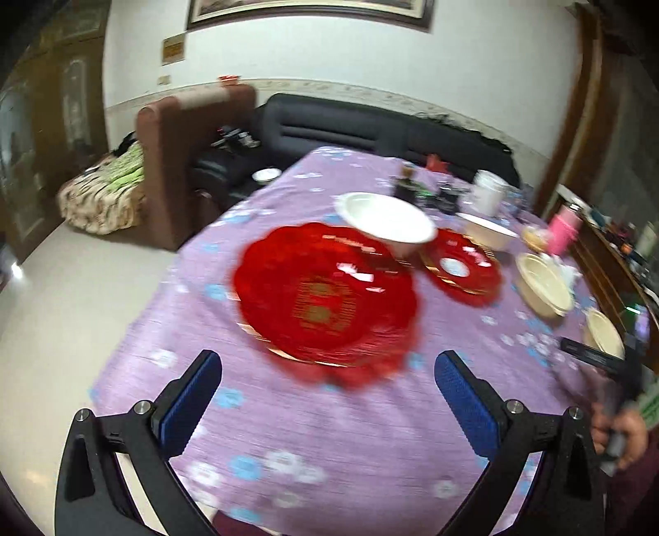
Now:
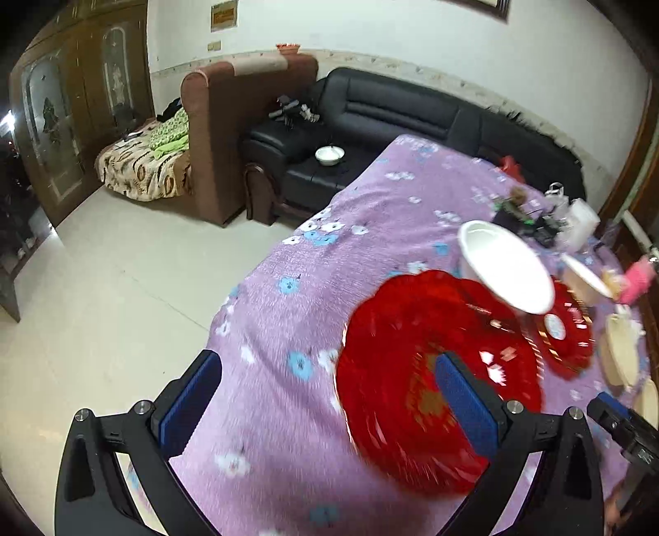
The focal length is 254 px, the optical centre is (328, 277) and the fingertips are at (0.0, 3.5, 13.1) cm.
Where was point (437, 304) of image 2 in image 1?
[316, 245]
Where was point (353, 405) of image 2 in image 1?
[249, 309]
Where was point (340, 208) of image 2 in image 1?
[253, 201]
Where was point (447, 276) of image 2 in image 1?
[323, 225]
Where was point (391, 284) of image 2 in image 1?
[275, 232]
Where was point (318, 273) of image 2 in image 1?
[233, 239]
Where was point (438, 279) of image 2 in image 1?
[316, 228]
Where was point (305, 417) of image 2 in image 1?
[217, 321]
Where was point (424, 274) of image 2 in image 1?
[304, 226]
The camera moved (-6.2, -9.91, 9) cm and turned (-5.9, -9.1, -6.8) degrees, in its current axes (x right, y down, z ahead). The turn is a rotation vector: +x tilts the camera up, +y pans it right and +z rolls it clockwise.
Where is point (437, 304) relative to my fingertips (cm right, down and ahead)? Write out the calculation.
Match in image 1: (316, 245)
Lens distortion: small
Without the rotation = (316, 245) rotated by (5.9, 9.1, 6.8) degrees = (362, 219)
Parallax in y = 219 − 304 = -85 px
Pixels from centre = 219 − 277 = -58 px
Depth = (focal length × move down − pixels from centre × move ahead) ÷ parallax = (254 × (-9.91) − (-58) × 9) ÷ (-85) = (-2517.14 − (-522)) ÷ (-85) = -1995.14 ÷ (-85) = 23.5 cm
Right of the camera ≈ 10.9 cm
Down from the camera ≈ 2.7 cm
Offset = (right, down, depth) − fingertips = (10.9, 2.7, 23.5) − (0.0, 3.5, 13.1) = (10.9, -0.8, 10.4) cm
Is that point where the fingertips would close? no
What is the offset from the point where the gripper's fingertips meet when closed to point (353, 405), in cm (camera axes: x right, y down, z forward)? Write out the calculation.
Match in image 1: (249, 309)
Lens distortion: too large to triangulate
Estimated depth ≈ 17.6 cm
Right of the camera ≈ 1.9 cm
Down from the camera ≈ 9.8 cm
Offset = (right, down, depth) − fingertips = (1.9, 9.8, 17.6) − (0.0, 3.5, 13.1) = (1.9, 6.3, 4.5) cm
Is that point where the fingertips would close? no
